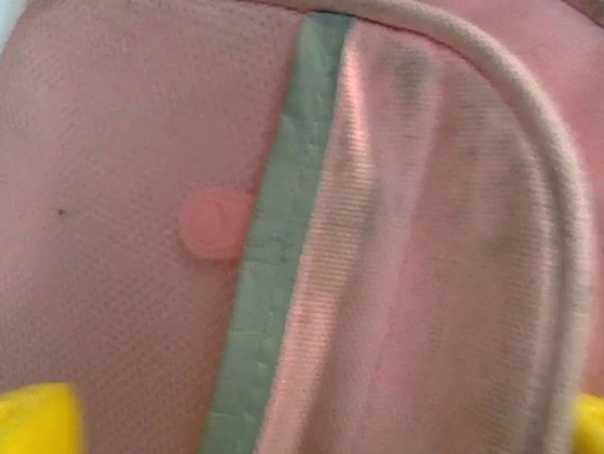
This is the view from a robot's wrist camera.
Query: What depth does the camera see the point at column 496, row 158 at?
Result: The picture puts the point at column 496, row 158 at a depth of 8.5 cm.
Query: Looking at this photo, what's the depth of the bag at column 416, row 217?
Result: The picture puts the bag at column 416, row 217 at a depth of 9.1 cm.
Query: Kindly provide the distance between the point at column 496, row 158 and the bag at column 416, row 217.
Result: The vector from the point at column 496, row 158 to the bag at column 416, row 217 has a length of 1.5 cm.
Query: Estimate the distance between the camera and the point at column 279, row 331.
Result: The point at column 279, row 331 lies at roughly 9.2 cm from the camera.
